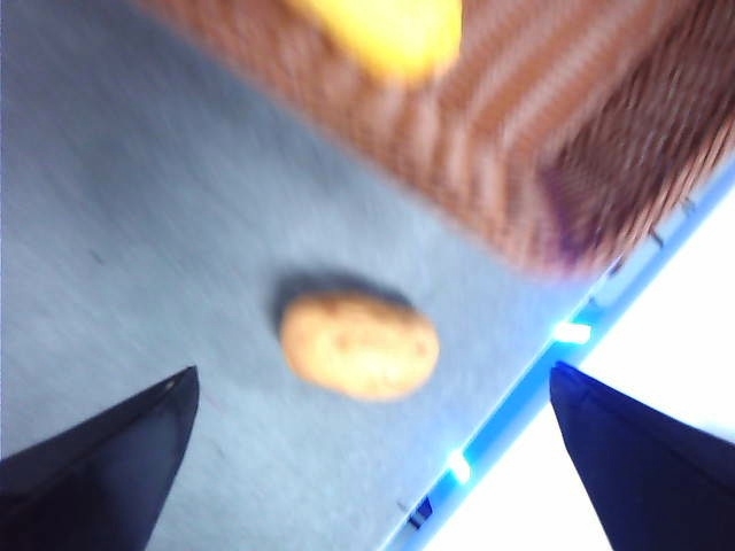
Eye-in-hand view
distance between the spot at pixel (550, 68) and the potato at (358, 346) ... 18.5 cm
depth to the potato at (358, 346) ... 28.8 cm
viewer distance to the spot at pixel (116, 66) ... 31.1 cm
camera range to the spot at pixel (215, 219) ... 32.1 cm
distance the spot at pixel (248, 88) to the spot at pixel (550, 300) ... 23.9 cm
the spot at pixel (248, 88) depth (from camera) ... 32.3 cm
sensor-to-spot at pixel (72, 38) distance ... 30.7 cm
